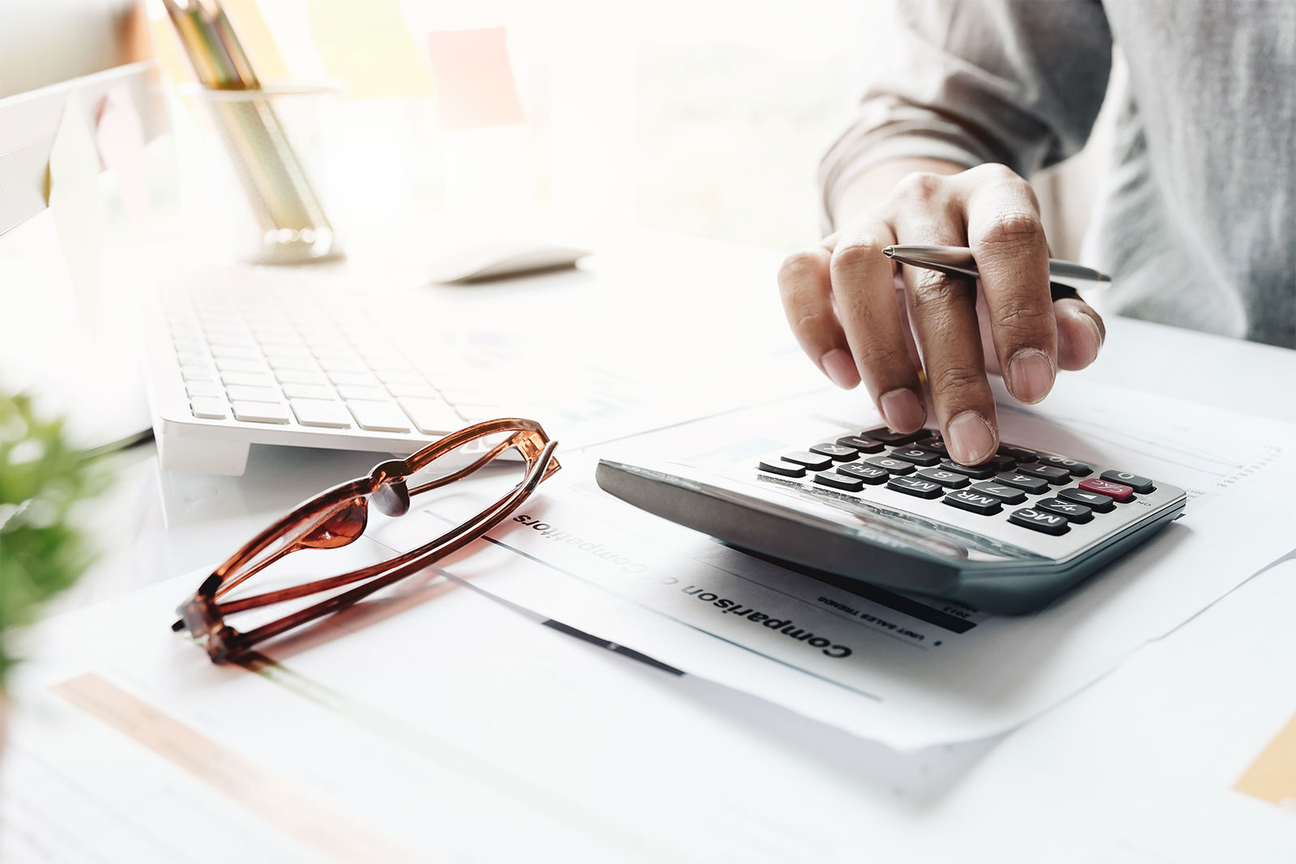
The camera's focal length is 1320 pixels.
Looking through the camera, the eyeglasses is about 0.431 m away.
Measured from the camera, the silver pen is 0.525 m away.
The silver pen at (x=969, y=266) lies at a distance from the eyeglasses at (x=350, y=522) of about 0.262 m.
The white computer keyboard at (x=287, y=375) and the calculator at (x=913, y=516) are 0.274 m apart.
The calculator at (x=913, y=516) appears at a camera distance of 0.420 m.
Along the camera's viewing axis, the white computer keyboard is 0.551 m out.
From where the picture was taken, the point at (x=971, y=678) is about 0.368 m away.
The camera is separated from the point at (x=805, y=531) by 0.376 m.
